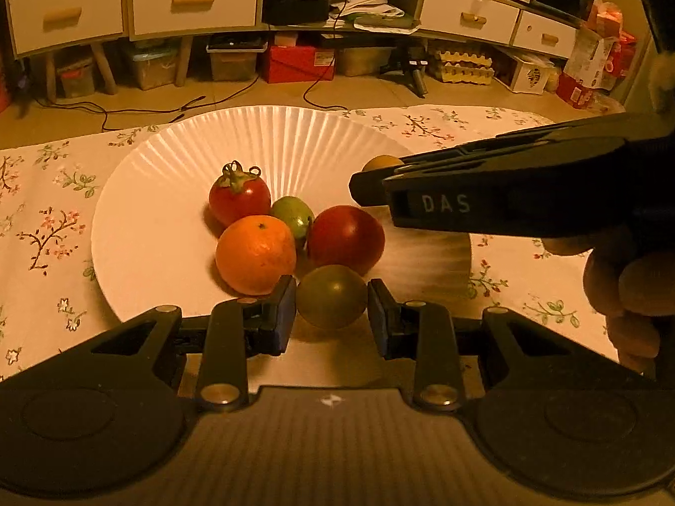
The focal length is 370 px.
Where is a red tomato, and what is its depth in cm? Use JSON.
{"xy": [346, 238], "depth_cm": 19.0}
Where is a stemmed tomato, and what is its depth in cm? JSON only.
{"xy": [238, 193], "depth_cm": 20.0}
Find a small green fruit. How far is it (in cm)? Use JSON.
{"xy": [293, 212], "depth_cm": 21.2}
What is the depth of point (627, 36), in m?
1.284
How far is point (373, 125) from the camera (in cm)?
35.3
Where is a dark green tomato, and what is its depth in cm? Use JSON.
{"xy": [331, 297], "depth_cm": 14.4}
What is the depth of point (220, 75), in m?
1.096
